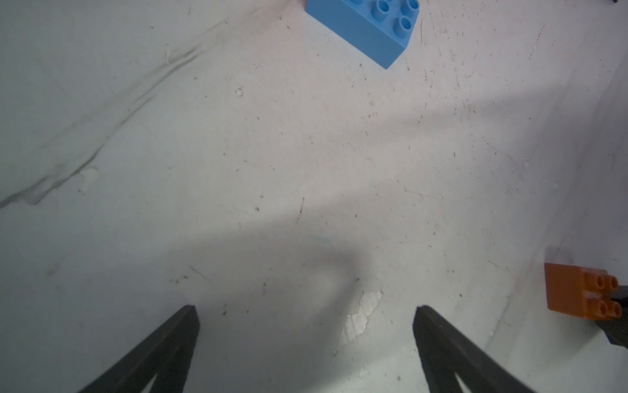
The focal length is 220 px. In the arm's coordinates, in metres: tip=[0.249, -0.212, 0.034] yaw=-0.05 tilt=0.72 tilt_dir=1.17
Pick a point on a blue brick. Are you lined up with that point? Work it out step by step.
Blue brick: at (374, 23)
Going straight down, the gripper lands at: (299, 307)
Offset right in the image ≈ 0.037 m
Offset up in the image ≈ 0.145 m
Image right, in the arm's axes = (cos(yaw), sin(yaw)) = (cos(-0.05), sin(-0.05)) = (0.999, -0.050)
Image up, in the arm's axes = (-sin(yaw), cos(yaw)) = (0.050, 0.999)
Move = offset right · image right + offset up · image up = 0.037 · (0.999, -0.050) + 0.145 · (0.050, 0.999) = (0.044, 0.143) m
Goal = tip + move = (0.249, -0.212) + (0.044, 0.143) = (0.293, -0.069) m
Length of the move = √(0.044² + 0.143²) = 0.150 m
Lined up (within 0.02 m)? 0.150 ≥ 0.02, so no
